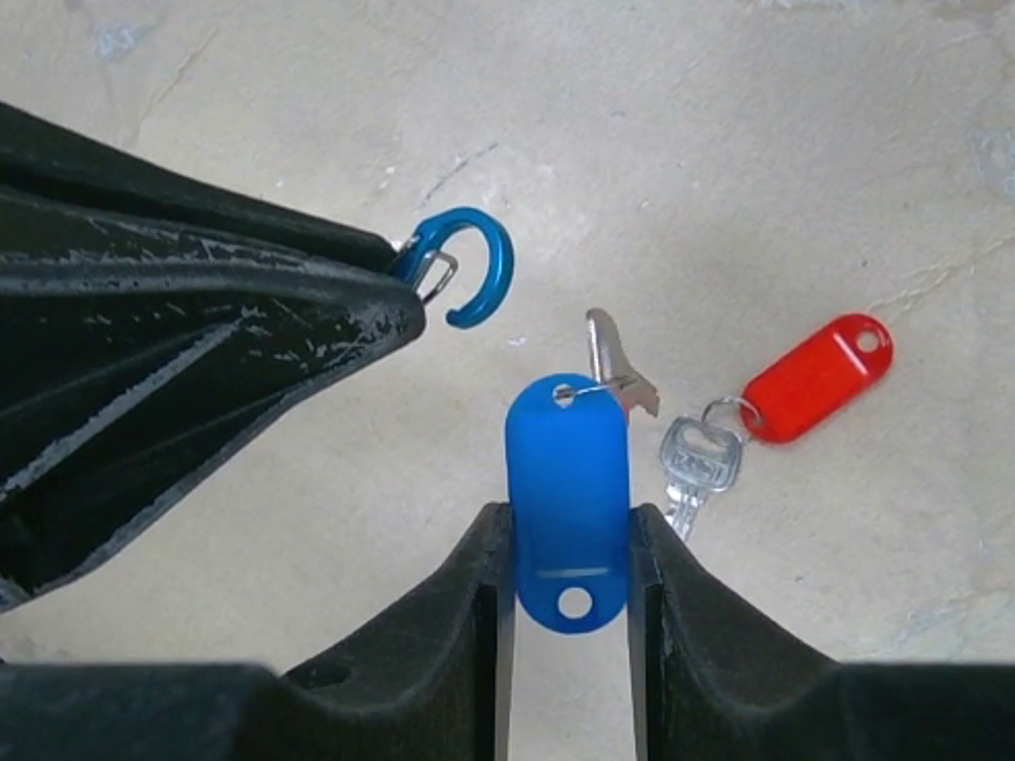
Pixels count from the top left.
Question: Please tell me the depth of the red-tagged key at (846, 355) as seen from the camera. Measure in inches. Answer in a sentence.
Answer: It's about 9.3 inches away.

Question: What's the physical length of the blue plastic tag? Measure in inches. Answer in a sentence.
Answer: I make the blue plastic tag about 1.9 inches.

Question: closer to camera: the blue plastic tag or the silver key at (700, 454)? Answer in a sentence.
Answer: The nearer one is the blue plastic tag.

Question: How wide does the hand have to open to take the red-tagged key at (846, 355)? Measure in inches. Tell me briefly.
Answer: Best guess: 0.9 inches.

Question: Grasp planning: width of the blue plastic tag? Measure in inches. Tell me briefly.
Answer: Maybe 0.8 inches.

